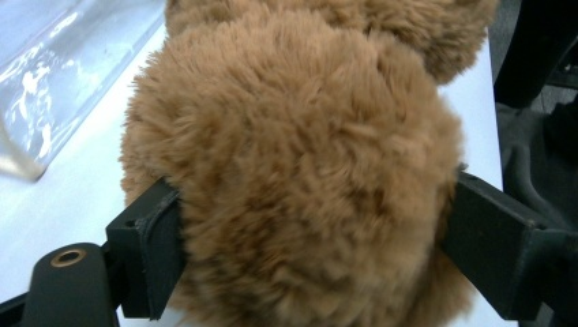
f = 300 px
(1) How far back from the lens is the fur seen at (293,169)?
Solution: 67 mm or so.
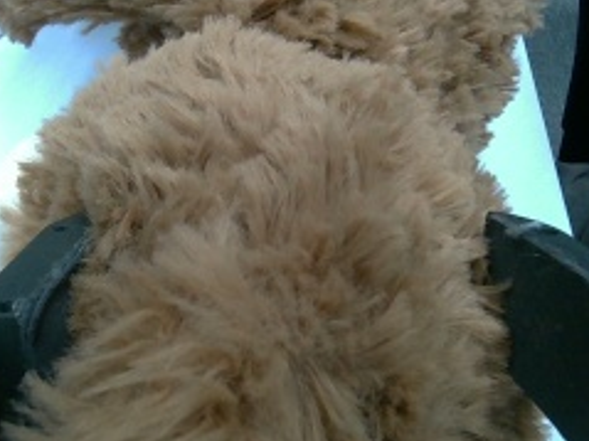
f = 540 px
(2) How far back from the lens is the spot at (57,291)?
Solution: 72 mm or so.
